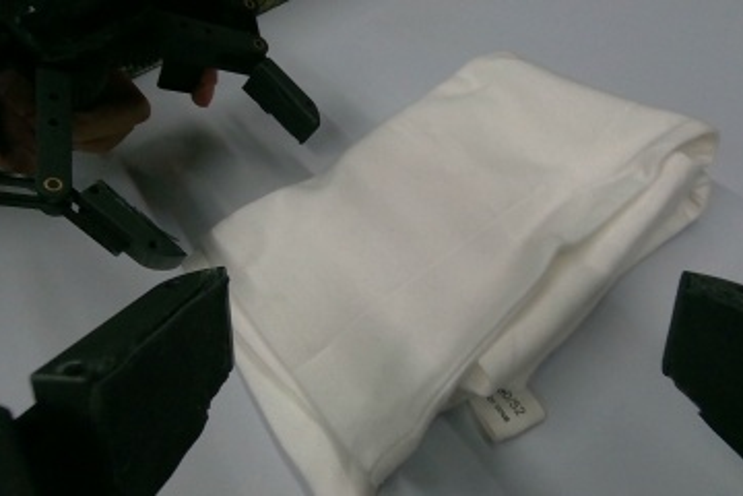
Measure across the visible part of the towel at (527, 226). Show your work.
Physical size ≈ 20.9 cm
Edges: (255, 400), (696, 119)
Size in the image = √((696 − 255)² + (400 − 119)²) = 523 px
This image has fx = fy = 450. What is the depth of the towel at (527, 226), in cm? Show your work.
Distance from the camera = focal length × physical size / size in the image = 450 × 20.9 / 523 = 18.0 cm
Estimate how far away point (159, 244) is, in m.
0.165
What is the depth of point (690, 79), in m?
0.256
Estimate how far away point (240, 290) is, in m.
0.189
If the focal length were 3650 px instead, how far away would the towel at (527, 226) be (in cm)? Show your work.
Distance from the camera = focal length × physical size / size in the image = 3650 × 20.9 / 523 = 145.9 cm
